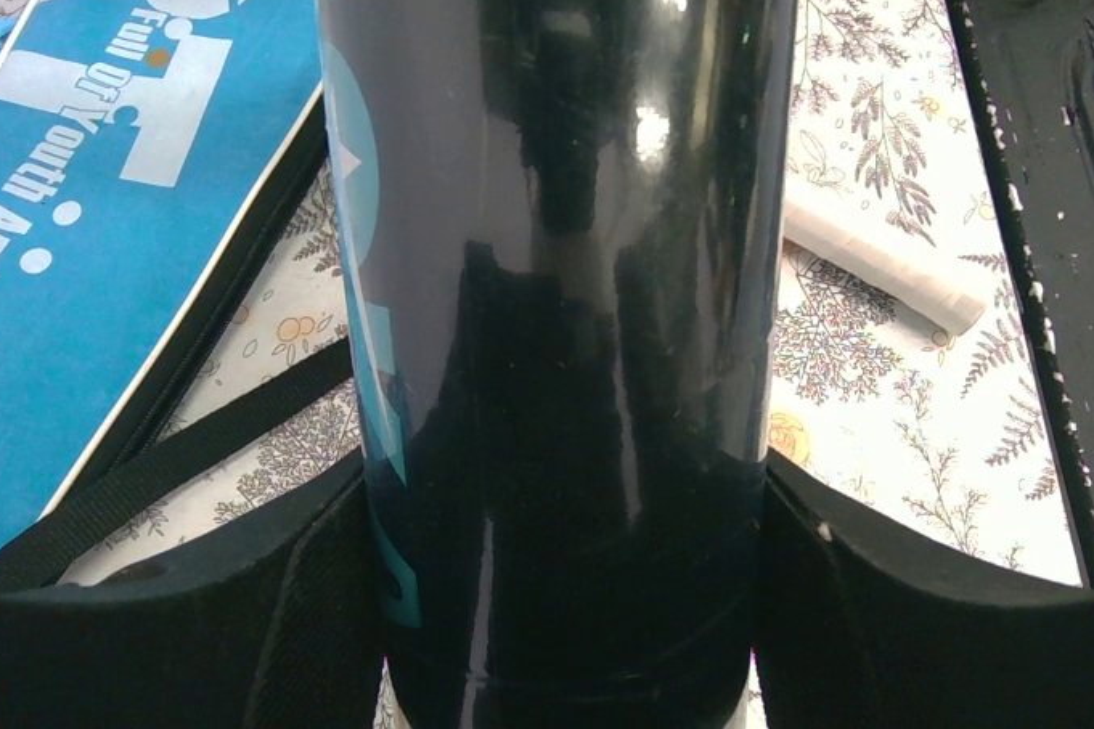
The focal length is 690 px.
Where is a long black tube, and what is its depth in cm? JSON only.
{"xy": [558, 116], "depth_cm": 7.2}
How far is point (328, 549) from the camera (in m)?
0.092
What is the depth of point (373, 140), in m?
0.078
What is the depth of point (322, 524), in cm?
9.2
